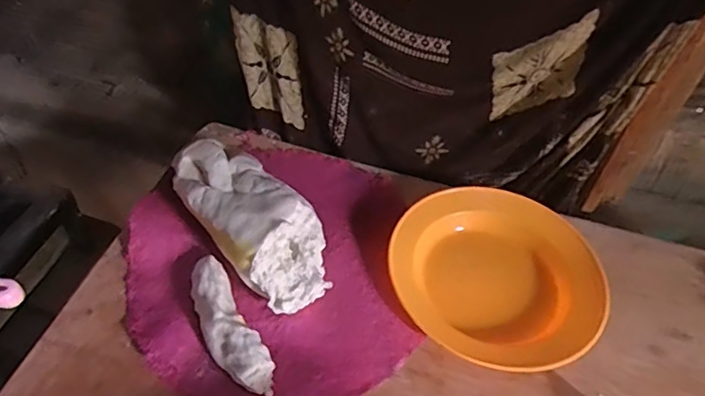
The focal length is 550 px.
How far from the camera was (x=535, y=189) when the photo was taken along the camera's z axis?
70.8 cm

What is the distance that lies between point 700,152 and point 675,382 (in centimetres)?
36.9

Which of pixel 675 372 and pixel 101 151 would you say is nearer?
pixel 675 372

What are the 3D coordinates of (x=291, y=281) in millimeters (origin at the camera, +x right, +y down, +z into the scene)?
(-64, 85, 563)

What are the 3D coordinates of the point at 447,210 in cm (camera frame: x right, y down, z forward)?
(10.9, 1.3, 65.8)

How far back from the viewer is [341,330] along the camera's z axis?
57.3 cm

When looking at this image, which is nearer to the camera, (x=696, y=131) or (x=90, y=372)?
(x=90, y=372)

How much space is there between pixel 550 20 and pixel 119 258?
1.740 ft

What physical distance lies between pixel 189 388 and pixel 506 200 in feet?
1.342

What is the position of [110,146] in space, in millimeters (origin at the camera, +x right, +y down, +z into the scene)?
(-465, -99, 1007)

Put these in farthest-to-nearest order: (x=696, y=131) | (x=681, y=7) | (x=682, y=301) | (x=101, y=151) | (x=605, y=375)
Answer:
(x=101, y=151) > (x=696, y=131) > (x=682, y=301) > (x=605, y=375) > (x=681, y=7)

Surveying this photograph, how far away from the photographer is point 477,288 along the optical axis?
62.0cm

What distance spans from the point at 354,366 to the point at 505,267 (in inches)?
8.16

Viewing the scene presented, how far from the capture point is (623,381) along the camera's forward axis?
1.881 feet

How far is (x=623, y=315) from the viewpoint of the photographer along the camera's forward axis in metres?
0.620

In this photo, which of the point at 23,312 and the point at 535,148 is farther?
the point at 23,312

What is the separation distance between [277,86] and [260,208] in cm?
21.4

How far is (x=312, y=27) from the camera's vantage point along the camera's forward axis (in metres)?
0.625

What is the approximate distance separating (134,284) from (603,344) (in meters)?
0.498

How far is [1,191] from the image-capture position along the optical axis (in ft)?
2.517

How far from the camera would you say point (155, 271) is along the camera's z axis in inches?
23.96

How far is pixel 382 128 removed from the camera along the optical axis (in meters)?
0.719

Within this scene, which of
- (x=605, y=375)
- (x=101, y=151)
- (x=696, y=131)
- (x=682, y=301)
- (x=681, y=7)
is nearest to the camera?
(x=681, y=7)
